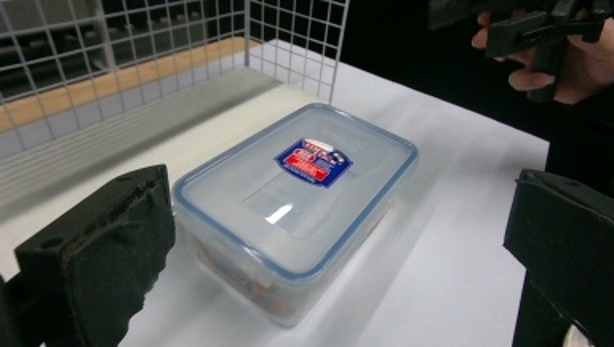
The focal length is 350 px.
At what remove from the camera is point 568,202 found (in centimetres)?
7.2

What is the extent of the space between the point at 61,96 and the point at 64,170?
0.161 m

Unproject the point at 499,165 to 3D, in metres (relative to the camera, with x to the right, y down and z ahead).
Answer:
(0.241, -0.010, 0.432)

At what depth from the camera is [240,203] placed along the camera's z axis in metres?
0.236

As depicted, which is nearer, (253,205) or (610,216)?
(610,216)

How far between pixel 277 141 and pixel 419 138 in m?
0.241

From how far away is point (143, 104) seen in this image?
416 millimetres

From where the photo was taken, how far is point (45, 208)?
27.9 centimetres

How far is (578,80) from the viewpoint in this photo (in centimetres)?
31.7

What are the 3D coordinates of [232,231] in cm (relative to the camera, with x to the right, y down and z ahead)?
(-4.7, 3.6, 21.8)

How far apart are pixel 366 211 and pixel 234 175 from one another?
100mm

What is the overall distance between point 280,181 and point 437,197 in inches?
7.70

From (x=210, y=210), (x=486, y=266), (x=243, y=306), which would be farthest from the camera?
(x=486, y=266)

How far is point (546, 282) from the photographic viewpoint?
77 mm

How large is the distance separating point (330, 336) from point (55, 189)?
25.9 cm

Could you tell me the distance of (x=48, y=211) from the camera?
27.7 cm

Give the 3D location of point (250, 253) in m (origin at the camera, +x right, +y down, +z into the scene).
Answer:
(-0.034, 0.048, 0.208)

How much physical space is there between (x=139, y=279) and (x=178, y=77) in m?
0.463

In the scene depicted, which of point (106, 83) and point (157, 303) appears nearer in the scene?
point (157, 303)

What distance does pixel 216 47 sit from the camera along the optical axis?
602 mm

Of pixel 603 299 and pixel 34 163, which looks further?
pixel 34 163

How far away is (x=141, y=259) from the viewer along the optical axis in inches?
3.02

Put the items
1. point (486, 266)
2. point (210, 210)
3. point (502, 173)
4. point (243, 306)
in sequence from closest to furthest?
point (210, 210) → point (243, 306) → point (486, 266) → point (502, 173)
